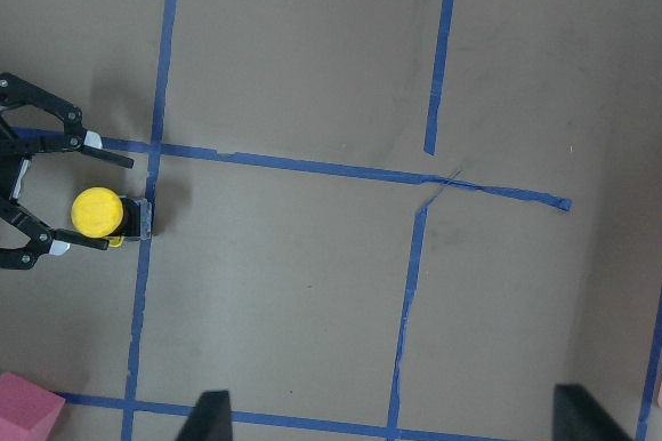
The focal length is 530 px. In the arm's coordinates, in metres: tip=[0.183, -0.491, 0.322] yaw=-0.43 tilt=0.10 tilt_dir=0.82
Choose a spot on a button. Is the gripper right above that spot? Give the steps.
Button: pixel (97, 211)
Going straight down, the gripper lands at: (354, 269)
Error right in the image ≈ -0.195 m
Error up in the image ≈ 0.058 m
Image right, in the arm's axes = (cos(yaw), sin(yaw)) = (cos(-0.43), sin(-0.43)) = (0.909, -0.417)
Image up, in the arm's axes = (-sin(yaw), cos(yaw)) = (0.417, 0.909)
Move = error right × image right + error up × image up = -0.195 × (0.909, -0.417) + 0.058 × (0.417, 0.909) = (-0.153, 0.134) m
Goal = tip + move = (0.183, -0.491) + (-0.153, 0.134) = (0.030, -0.357) m
Length of the move = √((-0.153)² + 0.134²) = 0.203 m
Lined up (within 0.02 m)? 0.203 ≥ 0.02, so no
